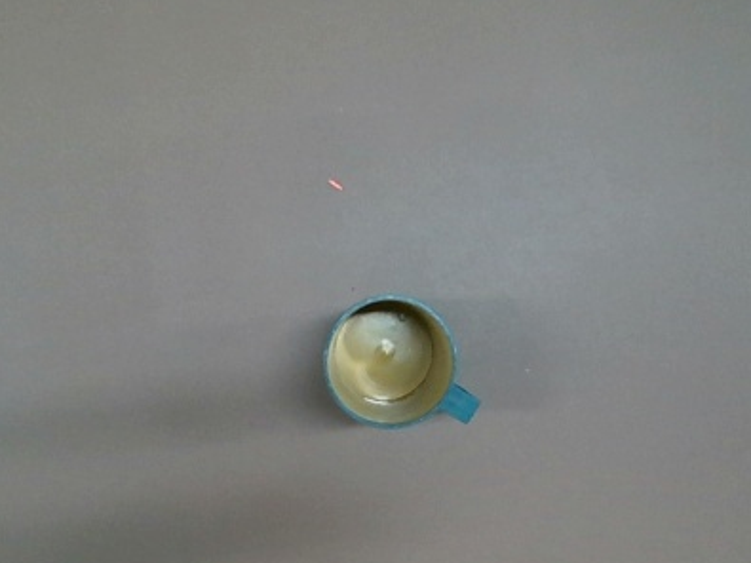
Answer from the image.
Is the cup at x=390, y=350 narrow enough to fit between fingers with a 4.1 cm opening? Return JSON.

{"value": false}

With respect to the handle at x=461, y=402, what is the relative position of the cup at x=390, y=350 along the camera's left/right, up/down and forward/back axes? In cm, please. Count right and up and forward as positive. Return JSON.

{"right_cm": -5.0, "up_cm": 3.7, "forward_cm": 1.4}

